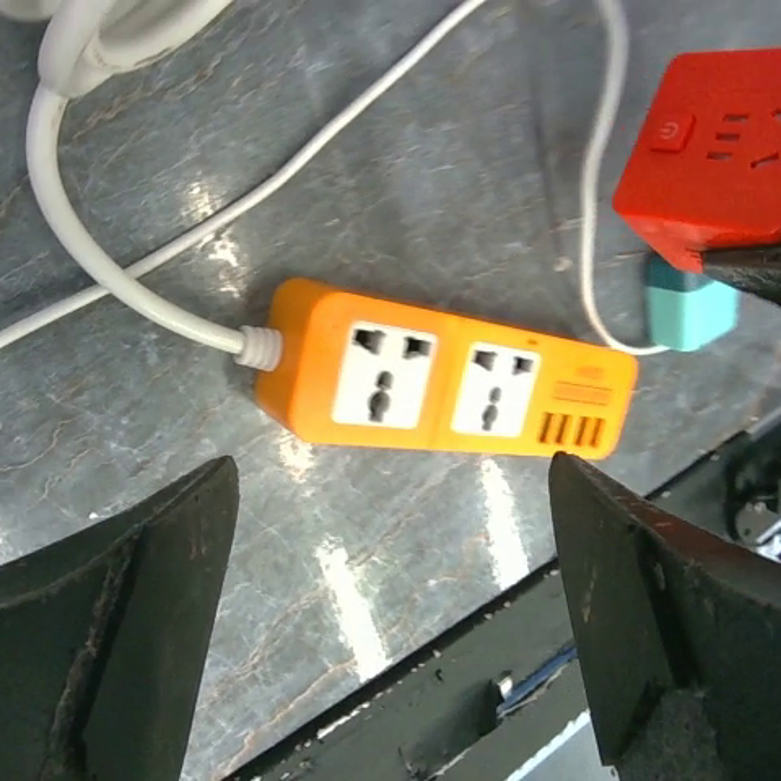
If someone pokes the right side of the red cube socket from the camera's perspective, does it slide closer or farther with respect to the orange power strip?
closer
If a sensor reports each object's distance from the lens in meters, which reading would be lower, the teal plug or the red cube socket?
the red cube socket
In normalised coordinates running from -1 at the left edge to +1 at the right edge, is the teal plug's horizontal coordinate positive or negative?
positive
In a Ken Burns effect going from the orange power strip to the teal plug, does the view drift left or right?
right
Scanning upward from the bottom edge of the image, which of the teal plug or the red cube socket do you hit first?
the teal plug
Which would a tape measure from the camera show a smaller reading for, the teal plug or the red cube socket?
the red cube socket
